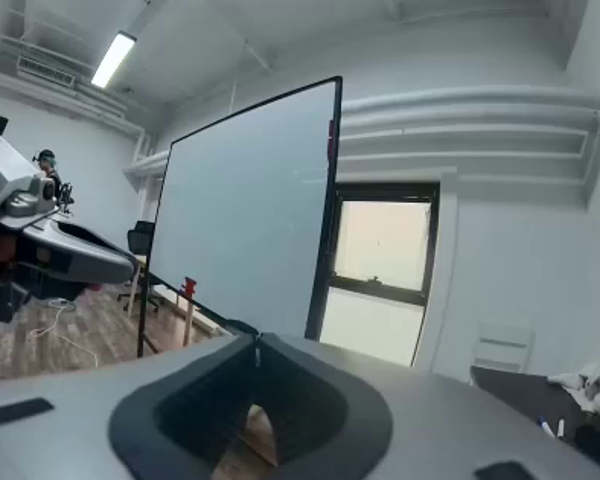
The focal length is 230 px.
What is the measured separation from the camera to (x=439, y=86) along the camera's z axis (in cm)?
143.3

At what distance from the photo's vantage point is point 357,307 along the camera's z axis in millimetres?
2113

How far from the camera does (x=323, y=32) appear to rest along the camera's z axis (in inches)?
75.01

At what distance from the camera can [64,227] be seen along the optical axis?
0.473 feet

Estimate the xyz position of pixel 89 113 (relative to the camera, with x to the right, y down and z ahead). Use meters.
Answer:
(-3.286, -2.024, 2.405)

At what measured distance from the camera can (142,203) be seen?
337.1 centimetres

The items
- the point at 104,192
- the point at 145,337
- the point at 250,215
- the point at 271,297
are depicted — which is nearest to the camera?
the point at 271,297

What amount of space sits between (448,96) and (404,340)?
5.878 feet

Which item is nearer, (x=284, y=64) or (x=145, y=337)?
(x=145, y=337)

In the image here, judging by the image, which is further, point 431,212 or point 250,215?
point 431,212

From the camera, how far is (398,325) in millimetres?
1896

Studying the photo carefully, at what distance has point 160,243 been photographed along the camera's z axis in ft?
4.12

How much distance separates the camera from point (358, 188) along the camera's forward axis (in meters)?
2.19

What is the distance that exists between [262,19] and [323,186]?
7.687 feet

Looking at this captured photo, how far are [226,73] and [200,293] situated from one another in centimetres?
295.2

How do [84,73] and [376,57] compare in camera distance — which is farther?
[84,73]

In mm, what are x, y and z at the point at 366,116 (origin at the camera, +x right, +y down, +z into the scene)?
(491, -861, 1505)

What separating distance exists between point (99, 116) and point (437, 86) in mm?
4475

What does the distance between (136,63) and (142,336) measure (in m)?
3.32

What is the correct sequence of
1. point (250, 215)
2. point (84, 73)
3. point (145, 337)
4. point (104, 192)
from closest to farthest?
point (250, 215)
point (145, 337)
point (84, 73)
point (104, 192)

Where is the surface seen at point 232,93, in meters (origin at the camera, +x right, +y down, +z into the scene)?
(-0.825, -1.899, 2.553)

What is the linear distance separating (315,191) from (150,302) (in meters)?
3.05

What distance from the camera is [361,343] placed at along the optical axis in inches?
80.09
